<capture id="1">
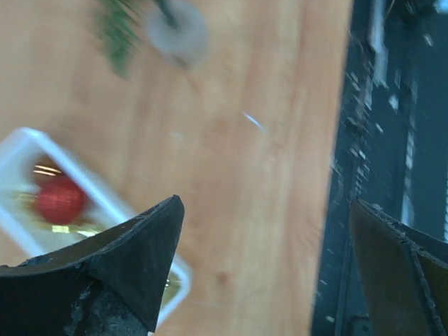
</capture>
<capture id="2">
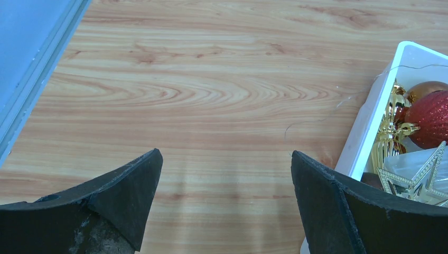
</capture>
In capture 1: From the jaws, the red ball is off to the left as seen in the photo.
